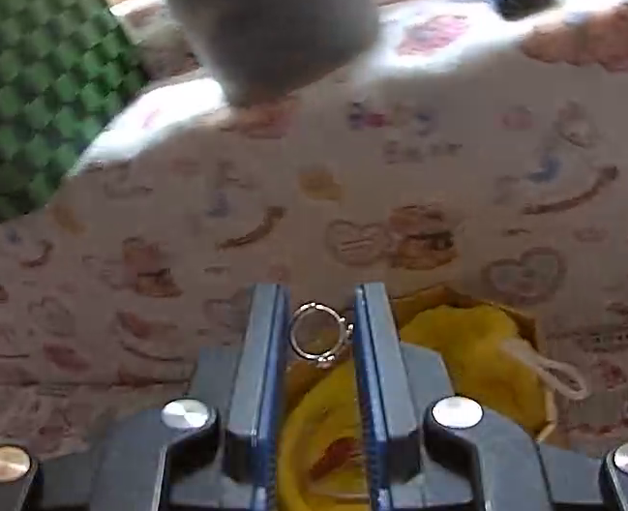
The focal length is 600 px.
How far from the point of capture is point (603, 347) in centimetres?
23.7

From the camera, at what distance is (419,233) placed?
0.23m

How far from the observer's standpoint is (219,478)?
0.253ft

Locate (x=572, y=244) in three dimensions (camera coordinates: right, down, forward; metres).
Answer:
(0.101, -0.002, 0.218)

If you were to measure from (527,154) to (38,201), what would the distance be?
202mm

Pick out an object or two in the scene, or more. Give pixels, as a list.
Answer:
- silver ring [316, 332]

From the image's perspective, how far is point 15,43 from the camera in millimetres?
236

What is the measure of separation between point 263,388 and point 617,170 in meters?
0.16

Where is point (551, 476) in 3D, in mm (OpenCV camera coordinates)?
(32, 32, 74)

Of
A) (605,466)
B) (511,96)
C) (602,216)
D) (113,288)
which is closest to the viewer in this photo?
(605,466)

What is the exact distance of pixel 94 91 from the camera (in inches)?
11.22

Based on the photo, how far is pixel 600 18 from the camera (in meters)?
0.16

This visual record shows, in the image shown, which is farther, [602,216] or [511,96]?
[602,216]

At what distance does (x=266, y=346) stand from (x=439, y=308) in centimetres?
15.7

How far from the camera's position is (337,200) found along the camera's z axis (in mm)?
227

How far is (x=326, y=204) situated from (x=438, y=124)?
5.9 cm

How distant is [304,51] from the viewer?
21.3 cm

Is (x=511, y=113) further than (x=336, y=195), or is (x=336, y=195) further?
(x=336, y=195)
